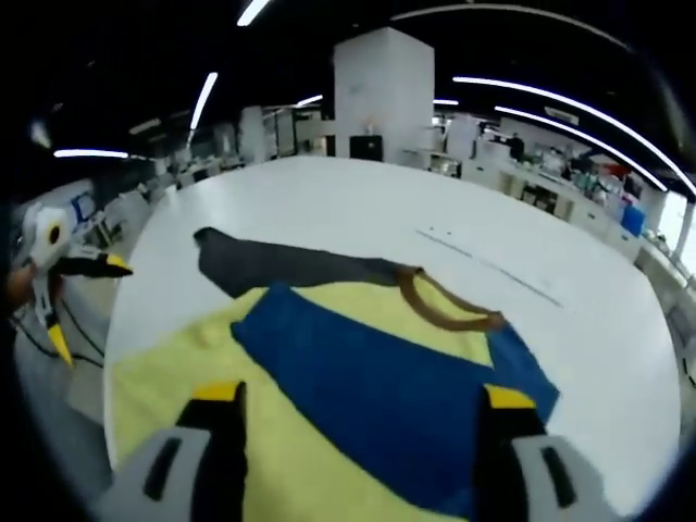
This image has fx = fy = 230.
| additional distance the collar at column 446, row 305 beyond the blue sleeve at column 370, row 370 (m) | 0.063 |
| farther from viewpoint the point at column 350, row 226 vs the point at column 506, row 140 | point at column 506, row 140 |
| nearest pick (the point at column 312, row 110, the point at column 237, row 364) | point at column 237, row 364 |
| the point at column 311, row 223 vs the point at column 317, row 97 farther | point at column 317, row 97 |
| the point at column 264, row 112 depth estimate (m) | 4.214 |
